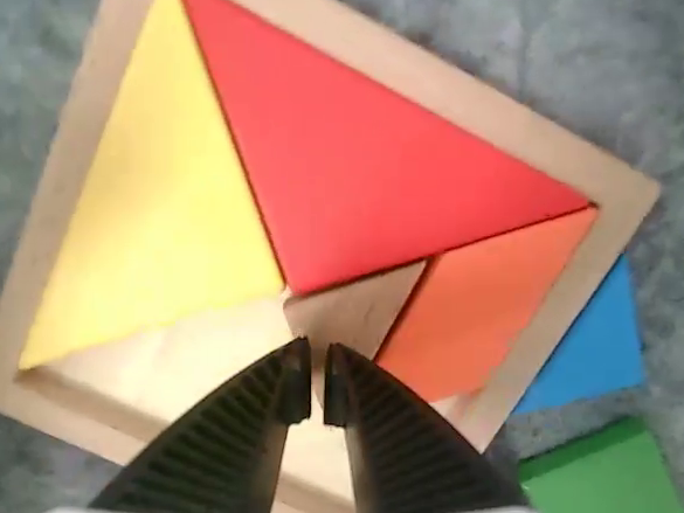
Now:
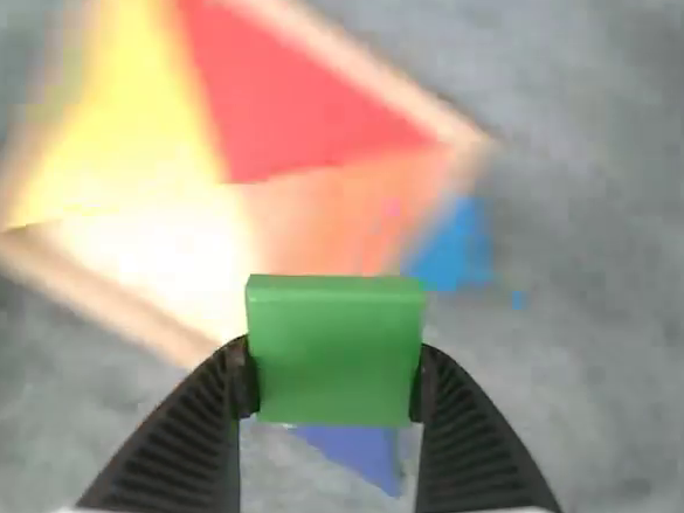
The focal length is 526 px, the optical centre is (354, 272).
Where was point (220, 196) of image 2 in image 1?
[274, 302]
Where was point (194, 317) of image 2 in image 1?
hidden
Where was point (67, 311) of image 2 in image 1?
[103, 459]
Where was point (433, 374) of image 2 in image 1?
on the gripper
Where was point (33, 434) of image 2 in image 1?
out of view
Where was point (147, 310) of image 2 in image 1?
hidden
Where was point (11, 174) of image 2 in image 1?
[5, 312]
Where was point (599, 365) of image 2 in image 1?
out of view
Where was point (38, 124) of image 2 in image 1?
[27, 245]
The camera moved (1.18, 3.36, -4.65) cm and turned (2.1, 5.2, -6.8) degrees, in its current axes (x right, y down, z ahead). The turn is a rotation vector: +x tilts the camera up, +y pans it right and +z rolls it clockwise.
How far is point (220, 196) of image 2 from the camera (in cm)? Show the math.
In image 1: (274, 302)
Lens distortion: small
With the camera's turn undone = (274, 302) rotated by (-2.1, -5.2, 6.8) degrees = (220, 309)
Parallax in y = 309 - 196 = 113 px
Pixels from centre = 309 - 272 = 37 px
Depth = (focal length × move down - pixels from centre × move ahead) / parallax = (526 × 3.36 - 37 × (-4.65)) / 113 = (1767.36 - (-172.05)) / 113 = 1939.41 / 113 = 17.2 cm
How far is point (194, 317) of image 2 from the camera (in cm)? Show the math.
In image 1: hidden, so can't triangulate
Depth by eye ≈ 18.2 cm
